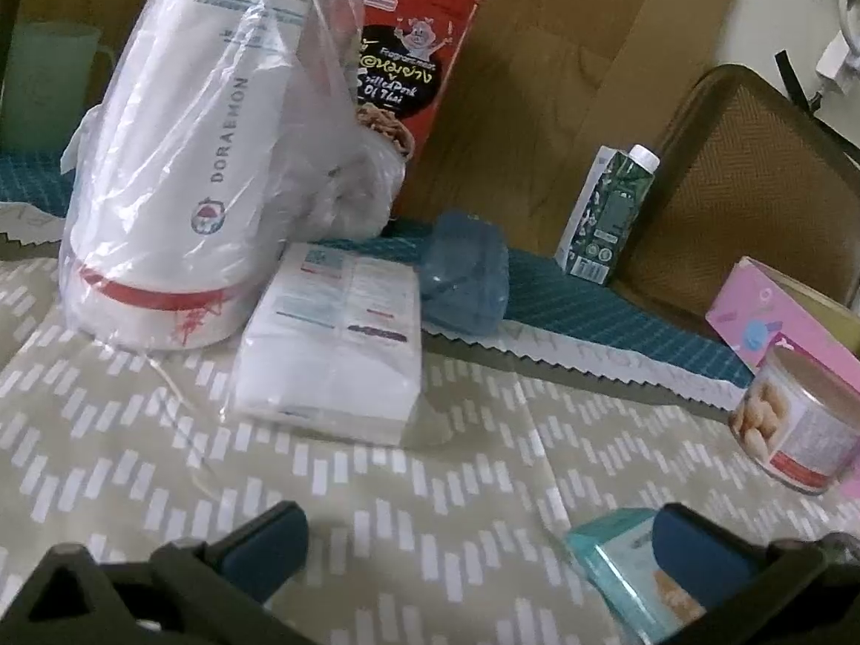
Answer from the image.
Starting at the middle of the photo, does the path to the patterned cloth near (26,434) head towards or away from the right border?
away from
Suppose the plastic bag near (223,146) gets flicked horizontally so it crosses the whole picture before leaving. Does it go right or left?
right
